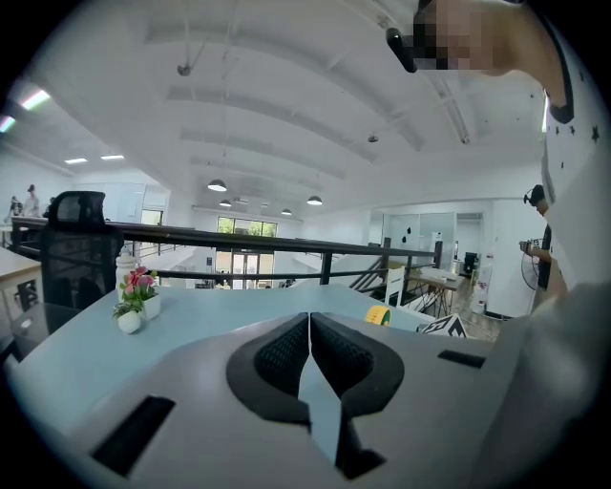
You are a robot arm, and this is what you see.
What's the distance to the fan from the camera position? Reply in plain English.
The camera's distance to the fan comes out to 0.26 m.
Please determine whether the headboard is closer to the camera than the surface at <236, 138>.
I can't spot any headboard.
